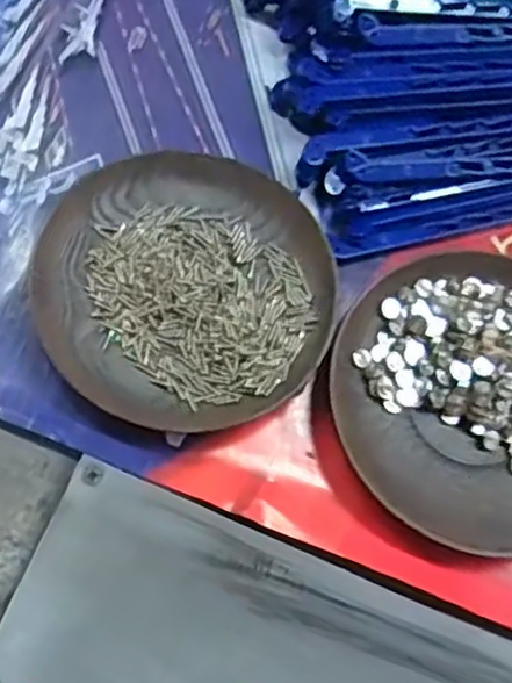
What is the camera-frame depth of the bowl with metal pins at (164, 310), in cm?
31.1
